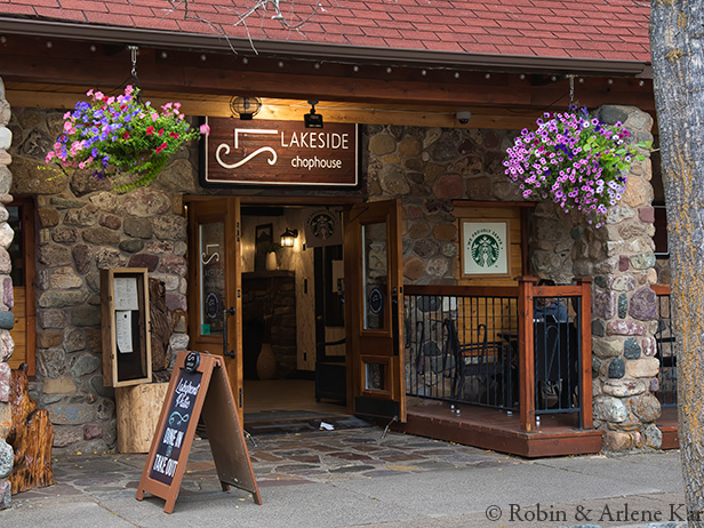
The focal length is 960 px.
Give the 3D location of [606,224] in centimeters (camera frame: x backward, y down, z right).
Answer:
(-729, -30, 191)

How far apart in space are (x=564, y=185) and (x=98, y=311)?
377 centimetres

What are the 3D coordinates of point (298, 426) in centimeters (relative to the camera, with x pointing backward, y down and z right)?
(-859, 146, -48)

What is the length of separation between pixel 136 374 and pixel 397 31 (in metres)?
3.32

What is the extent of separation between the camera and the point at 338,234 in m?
9.83

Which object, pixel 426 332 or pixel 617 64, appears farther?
pixel 426 332

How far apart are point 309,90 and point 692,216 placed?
3.28 m

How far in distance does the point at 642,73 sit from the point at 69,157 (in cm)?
417

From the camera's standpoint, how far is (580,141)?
21.5ft

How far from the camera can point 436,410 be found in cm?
841

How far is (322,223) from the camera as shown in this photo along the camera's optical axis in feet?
32.8

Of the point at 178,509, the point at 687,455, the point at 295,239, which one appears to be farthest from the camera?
the point at 295,239

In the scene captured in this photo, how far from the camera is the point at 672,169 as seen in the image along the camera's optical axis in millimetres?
4393

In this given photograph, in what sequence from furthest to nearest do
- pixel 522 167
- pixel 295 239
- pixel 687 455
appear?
pixel 295 239, pixel 522 167, pixel 687 455

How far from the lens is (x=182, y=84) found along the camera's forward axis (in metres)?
6.50

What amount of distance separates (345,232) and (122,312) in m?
2.32

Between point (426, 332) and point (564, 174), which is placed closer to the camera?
point (564, 174)

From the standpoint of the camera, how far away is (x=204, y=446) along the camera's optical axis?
7847mm

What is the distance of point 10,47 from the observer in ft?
19.2

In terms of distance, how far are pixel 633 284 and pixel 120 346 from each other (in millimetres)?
4010

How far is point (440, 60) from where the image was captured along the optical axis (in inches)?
261

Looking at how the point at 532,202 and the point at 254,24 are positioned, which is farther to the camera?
the point at 532,202

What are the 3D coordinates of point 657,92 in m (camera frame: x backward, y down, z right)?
(-4.45, -0.79, 1.40)
